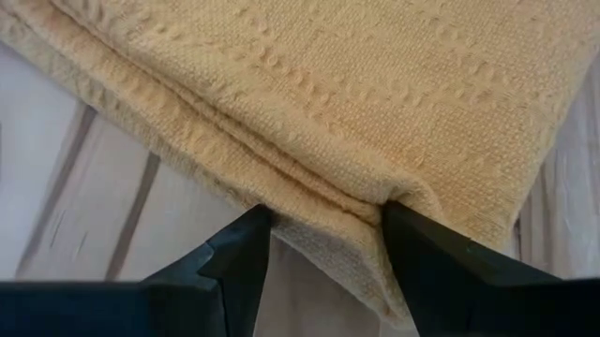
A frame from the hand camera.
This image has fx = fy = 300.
Estimate the true distance between point (583,77) and point (202,36). Use centimetres. A rough figure will do. Answer in JSON.
Answer: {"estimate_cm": 16}
Estimate how far point (457,147) lies from point (348,47) in the physical scene. Use centimetres. A rough figure will do. Answer in JSON.
Answer: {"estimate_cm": 6}
camera to point (573,67) distance pls
Use centimetres. A rough figure will do. Answer in JSON.
Answer: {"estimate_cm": 13}
